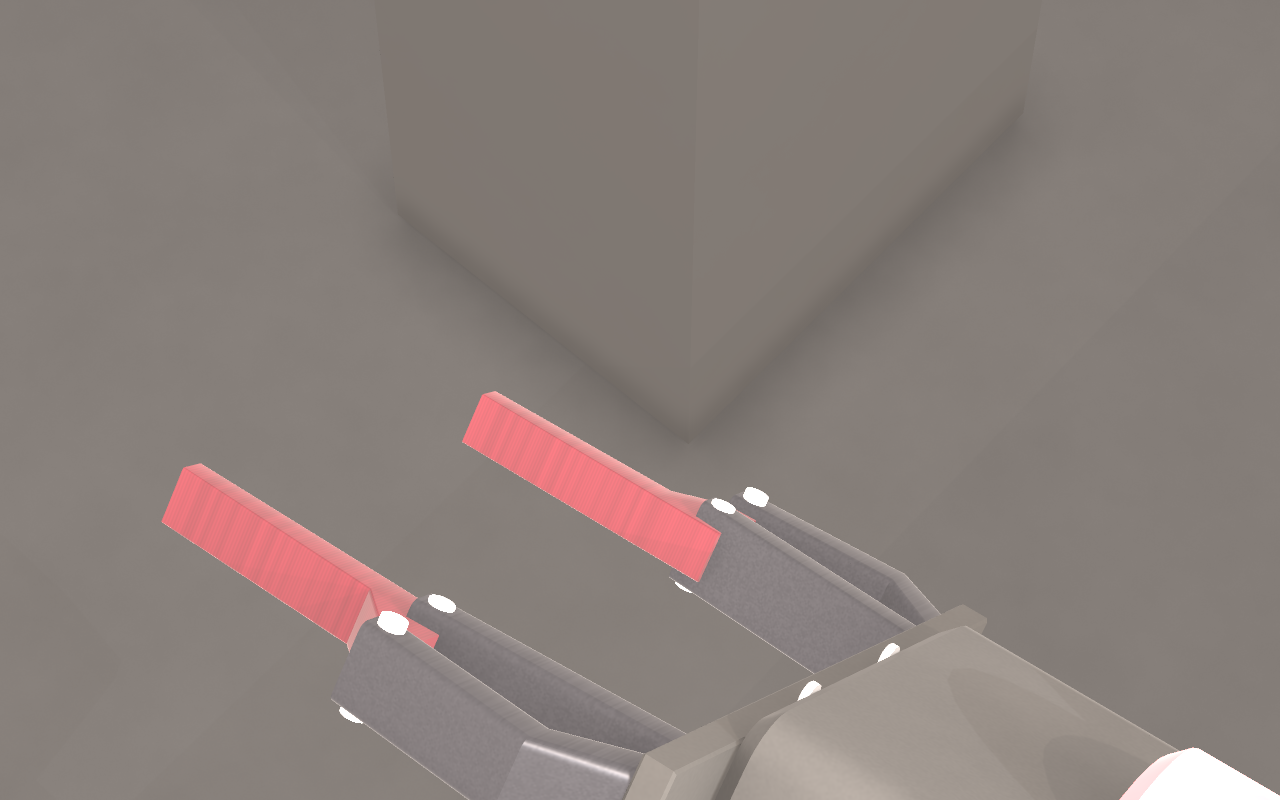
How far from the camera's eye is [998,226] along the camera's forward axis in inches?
75.00

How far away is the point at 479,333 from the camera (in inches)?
73.81

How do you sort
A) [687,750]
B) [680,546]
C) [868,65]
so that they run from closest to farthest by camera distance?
[687,750] → [680,546] → [868,65]

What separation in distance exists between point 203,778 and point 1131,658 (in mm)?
449

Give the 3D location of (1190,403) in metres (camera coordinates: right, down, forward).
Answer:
(0.276, 0.002, 1.855)

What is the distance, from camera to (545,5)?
5.274 ft

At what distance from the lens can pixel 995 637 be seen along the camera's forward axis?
5.885ft

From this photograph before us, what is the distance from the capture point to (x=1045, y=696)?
61.5cm

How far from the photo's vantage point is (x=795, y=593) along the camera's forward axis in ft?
2.144

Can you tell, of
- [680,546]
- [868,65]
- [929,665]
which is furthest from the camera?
[868,65]

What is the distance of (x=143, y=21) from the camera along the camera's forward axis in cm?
196.6

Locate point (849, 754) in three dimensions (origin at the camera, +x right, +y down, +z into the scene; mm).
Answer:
(32, 53, 558)

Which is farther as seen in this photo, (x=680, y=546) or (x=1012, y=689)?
(x=680, y=546)

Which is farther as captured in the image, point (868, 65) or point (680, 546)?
point (868, 65)

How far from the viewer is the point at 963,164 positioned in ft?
6.261

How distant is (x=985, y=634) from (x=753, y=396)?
0.172 metres

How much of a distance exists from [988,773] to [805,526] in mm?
112

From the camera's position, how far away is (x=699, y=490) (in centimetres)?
183.2

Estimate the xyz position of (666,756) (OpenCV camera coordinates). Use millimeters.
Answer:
(4, 52, 544)

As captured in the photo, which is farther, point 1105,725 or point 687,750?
point 1105,725

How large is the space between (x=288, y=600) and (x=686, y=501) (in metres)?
0.111

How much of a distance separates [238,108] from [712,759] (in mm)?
1419
